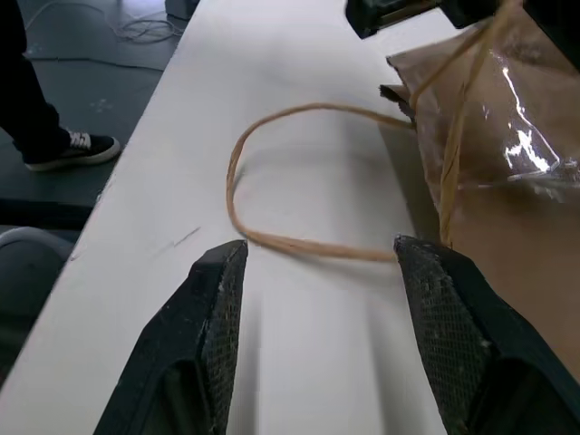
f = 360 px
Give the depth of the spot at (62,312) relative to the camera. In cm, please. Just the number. 14.2
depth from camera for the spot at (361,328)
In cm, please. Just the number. 15.1
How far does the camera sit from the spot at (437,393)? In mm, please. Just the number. 76
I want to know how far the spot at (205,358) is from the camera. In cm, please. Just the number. 6.3
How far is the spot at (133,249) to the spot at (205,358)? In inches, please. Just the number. 4.5
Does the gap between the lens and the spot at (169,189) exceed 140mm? Yes.
